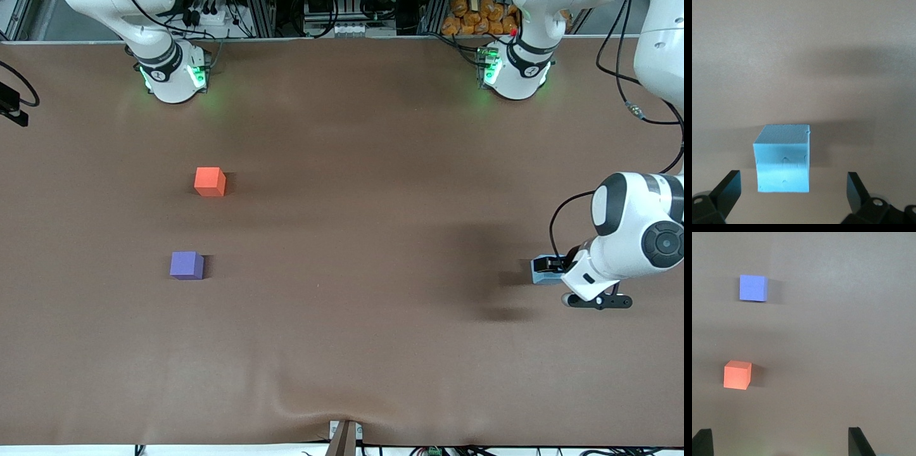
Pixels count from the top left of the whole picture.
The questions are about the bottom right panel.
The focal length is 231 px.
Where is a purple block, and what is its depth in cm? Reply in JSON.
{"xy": [752, 287], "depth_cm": 57.0}
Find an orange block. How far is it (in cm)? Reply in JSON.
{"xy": [737, 375], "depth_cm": 62.5}
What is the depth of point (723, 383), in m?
0.697
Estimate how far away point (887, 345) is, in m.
0.650
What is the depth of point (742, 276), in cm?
56.6
